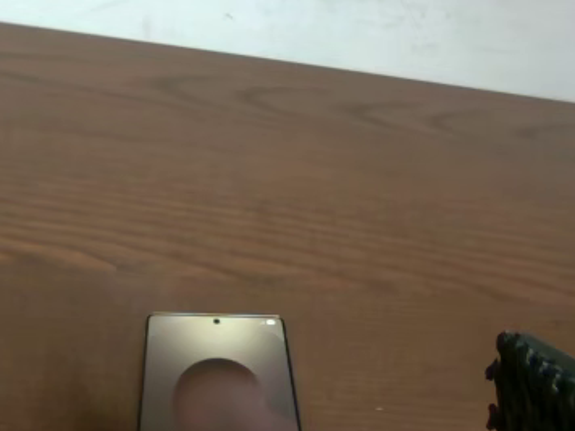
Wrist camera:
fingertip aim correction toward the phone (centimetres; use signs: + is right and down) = (-1.4, 14.5)
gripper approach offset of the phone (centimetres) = 11.0
